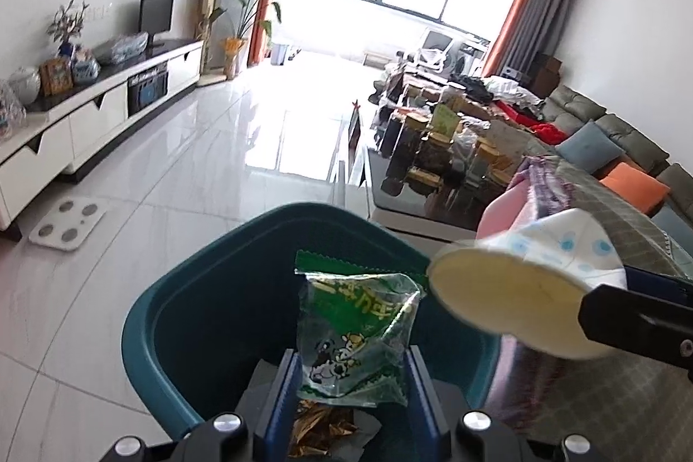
Input: Judging from the image, how far is the TV cabinet @ x=91, y=118 from the open teal bin @ x=168, y=290 in m?
Output: 1.580 m
Input: Camera-to-green snack wrapper range in m?
Output: 0.126 m
Input: How far back from the lens is the TV cabinet in m?
Output: 1.100 m
Input: Which is at less depth: the cup or the floor scale?
Output: The cup
Input: Can you estimate how wide the green snack wrapper actually is in m?
Output: 0.042 m
